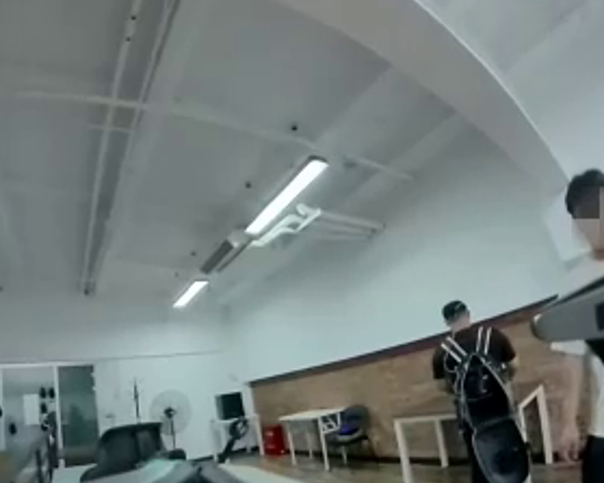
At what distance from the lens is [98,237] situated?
366.2cm

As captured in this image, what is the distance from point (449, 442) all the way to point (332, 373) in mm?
1696

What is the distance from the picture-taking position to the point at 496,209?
10.358 feet

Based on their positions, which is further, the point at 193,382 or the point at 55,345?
the point at 193,382

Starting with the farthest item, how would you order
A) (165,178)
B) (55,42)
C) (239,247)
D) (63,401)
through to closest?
1. (63,401)
2. (239,247)
3. (165,178)
4. (55,42)

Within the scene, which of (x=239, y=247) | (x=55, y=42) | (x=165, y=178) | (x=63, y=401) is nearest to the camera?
(x=55, y=42)

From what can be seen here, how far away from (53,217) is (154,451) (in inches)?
127.38

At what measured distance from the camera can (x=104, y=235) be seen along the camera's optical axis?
3.36 m

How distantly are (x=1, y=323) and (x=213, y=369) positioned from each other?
12.275 ft

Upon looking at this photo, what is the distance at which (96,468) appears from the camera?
0.86 m

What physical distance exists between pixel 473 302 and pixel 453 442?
1.46 meters

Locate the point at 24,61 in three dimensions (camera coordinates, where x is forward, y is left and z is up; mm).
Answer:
(1640, 1763, 1369)

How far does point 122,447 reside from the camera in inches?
37.68

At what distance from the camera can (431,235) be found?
11.801 feet

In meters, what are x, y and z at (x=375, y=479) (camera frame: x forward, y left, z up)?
(2.946, -0.914, -2.395)

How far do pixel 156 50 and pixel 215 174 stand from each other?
5.084 ft

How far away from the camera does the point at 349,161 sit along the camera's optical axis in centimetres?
309.0

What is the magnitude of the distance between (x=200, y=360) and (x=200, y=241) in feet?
7.58

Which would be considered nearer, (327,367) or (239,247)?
(239,247)

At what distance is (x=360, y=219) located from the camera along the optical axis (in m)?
3.74

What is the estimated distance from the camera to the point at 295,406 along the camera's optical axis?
182.03 inches

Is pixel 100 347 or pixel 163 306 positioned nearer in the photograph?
pixel 100 347

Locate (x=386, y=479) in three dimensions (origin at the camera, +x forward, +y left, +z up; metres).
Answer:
(2.886, -1.007, -2.340)
